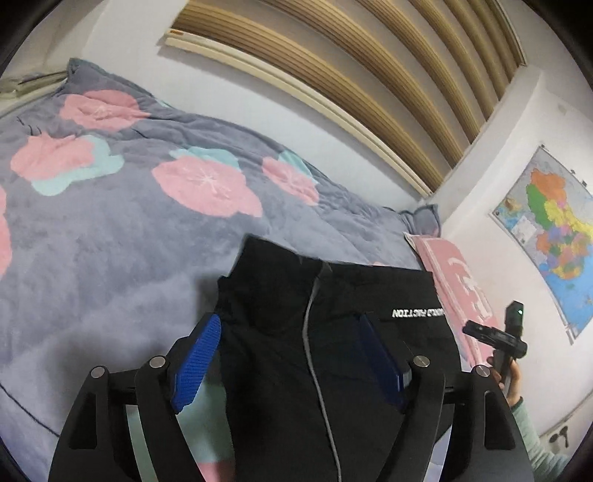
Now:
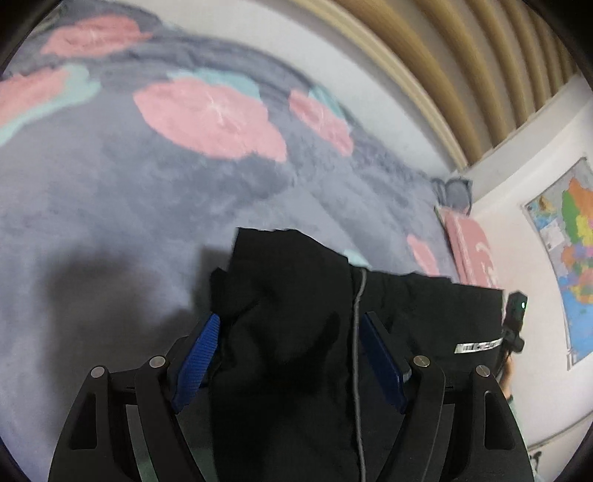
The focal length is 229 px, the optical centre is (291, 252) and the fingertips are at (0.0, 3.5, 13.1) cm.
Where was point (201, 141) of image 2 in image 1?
[203, 205]
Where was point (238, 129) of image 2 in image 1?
[226, 196]
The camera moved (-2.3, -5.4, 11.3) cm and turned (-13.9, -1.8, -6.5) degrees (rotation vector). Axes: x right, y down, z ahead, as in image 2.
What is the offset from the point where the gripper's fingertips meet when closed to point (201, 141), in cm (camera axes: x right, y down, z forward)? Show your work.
In image 1: (203, 205)
Lens distortion: too large to triangulate
Depth ≈ 21.7 cm
Right of the camera ≈ -9.9 cm
Down from the camera ≈ -12.3 cm
Offset = (right, down, depth) - fingertips = (-9.9, -12.3, 21.7) - (0.0, 3.5, 13.1) = (-9.9, -15.8, 8.6) cm
Between the fingers? no
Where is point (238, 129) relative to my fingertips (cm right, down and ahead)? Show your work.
In image 1: (226, 196)
Lens distortion: too large to triangulate
Depth ≈ 26.8 cm
Right of the camera ≈ -7.0 cm
Down from the camera ≈ -16.4 cm
Offset = (right, down, depth) - fingertips = (-7.0, -16.4, 26.8) - (0.0, 3.5, 13.1) = (-7.0, -19.9, 13.7) cm
Between the fingers? no
